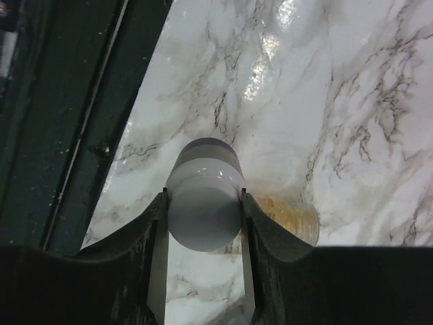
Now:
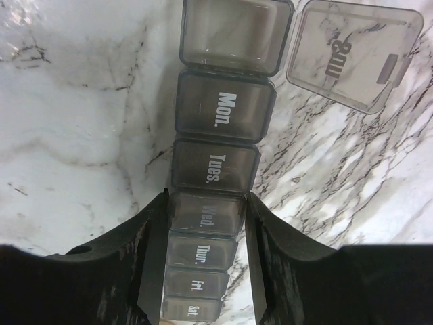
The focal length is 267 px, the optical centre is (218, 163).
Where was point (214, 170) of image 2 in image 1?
out of view
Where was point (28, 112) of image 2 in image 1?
[189, 312]
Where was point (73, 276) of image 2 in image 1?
on the gripper
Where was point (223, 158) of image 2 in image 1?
out of view
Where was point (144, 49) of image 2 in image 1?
[233, 285]
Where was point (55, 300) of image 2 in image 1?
on the gripper
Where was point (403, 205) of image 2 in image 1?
out of view
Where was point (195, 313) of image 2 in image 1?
out of view
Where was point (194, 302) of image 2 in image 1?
out of view
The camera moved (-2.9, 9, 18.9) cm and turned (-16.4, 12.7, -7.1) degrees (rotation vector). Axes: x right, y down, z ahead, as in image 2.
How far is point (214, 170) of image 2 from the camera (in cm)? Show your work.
In image 1: out of view, so can't triangulate
Depth by eye ≈ 12.6 cm
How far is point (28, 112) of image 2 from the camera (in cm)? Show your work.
In image 1: (189, 312)
Lens distortion: small
Without the rotation = (189, 312) rotated by (16.4, -12.7, 7.1) degrees = (120, 221)
Shift in y = 221 - 112 = 109 px
Pixels from centre = 221 - 163 = 58 px
Depth = (focal length × move down - pixels from centre × move ahead) / shift = (267 × 9 - 58 × 18.9) / 109 = (2403 - 1096.2) / 109 = 1306.8 / 109 = 12.0 cm
